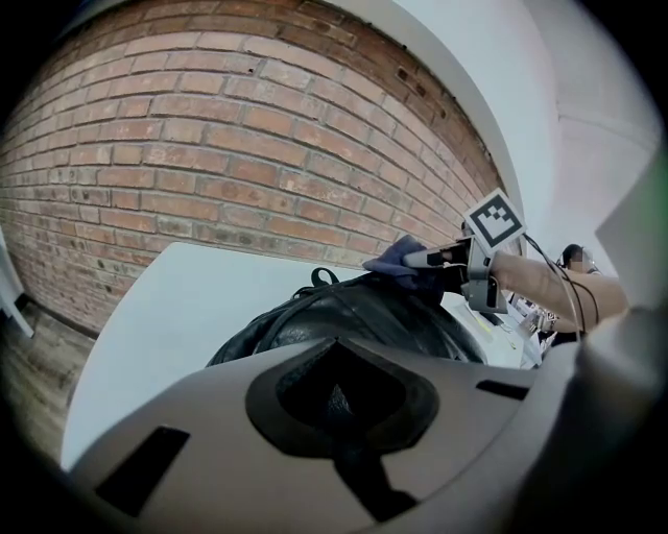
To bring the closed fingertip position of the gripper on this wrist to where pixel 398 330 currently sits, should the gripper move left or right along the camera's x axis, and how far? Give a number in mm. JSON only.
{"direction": "right", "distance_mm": 66}

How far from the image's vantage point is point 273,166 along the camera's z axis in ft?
1.045

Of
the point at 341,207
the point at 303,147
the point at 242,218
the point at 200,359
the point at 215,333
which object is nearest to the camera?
the point at 200,359

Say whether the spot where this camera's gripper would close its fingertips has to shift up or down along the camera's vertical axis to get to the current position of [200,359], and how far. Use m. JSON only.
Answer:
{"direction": "down", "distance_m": 0.079}

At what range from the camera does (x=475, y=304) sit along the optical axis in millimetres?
177

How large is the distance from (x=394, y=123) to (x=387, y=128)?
0.028 metres

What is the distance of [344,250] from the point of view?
0.508 m

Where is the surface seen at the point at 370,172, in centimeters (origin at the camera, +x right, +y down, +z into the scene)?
(10.2, -25.1, 39.4)

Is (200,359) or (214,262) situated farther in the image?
(214,262)

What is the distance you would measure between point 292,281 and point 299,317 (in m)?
0.238

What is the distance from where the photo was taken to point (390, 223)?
0.508 metres

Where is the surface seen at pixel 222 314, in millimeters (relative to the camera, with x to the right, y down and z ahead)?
(-190, 89, 233)

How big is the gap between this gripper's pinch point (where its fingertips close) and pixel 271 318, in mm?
85

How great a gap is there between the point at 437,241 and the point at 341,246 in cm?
47.9

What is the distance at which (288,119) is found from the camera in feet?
0.887

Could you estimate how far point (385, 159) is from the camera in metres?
0.385

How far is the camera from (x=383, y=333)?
0.516ft

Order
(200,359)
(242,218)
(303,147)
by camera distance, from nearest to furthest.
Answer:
(200,359), (303,147), (242,218)

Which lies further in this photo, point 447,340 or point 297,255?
point 297,255

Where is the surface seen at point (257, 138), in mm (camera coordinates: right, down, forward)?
(-166, -276, 273)

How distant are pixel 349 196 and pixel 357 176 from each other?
5.9cm

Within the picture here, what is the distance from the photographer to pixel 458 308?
1.823 ft

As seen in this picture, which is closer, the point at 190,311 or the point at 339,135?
the point at 190,311

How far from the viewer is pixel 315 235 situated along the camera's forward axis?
447 mm

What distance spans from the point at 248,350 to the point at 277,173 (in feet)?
1.184

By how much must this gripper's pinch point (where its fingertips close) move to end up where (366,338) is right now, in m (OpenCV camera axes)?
(0.027, 0.024, 0.042)

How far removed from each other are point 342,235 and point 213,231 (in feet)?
1.185
